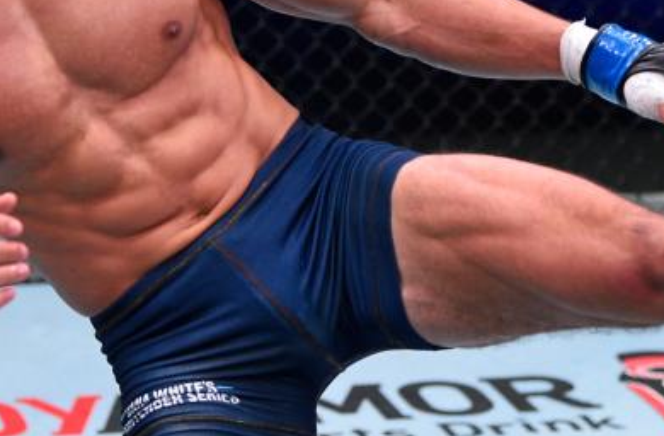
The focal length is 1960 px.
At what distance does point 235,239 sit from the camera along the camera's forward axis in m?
2.56

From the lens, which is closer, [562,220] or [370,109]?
[562,220]

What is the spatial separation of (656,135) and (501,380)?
6.60 feet

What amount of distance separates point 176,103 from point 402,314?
0.41 metres

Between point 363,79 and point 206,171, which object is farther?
point 363,79

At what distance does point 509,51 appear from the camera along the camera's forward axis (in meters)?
2.64

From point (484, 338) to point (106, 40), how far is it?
24.2 inches

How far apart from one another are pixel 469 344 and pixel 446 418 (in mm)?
1462

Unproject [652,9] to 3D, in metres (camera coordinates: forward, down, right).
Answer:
(6.51, -0.70, 1.07)

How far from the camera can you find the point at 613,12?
6.48 m

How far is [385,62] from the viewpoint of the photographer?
6.47m

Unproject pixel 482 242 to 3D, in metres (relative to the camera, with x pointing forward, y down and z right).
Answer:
(2.43, 0.03, 0.19)

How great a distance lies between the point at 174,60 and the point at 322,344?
420 millimetres

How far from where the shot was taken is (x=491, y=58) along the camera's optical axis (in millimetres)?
2643

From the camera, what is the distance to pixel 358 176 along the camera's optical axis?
8.46 ft

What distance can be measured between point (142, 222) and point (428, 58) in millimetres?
454

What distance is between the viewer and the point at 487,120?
6.12 metres

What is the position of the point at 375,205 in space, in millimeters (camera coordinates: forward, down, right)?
(2533, -16, 56)

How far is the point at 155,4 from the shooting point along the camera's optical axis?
2538 millimetres

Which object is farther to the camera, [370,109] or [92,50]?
[370,109]

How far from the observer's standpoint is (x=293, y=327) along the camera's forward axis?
99.3 inches
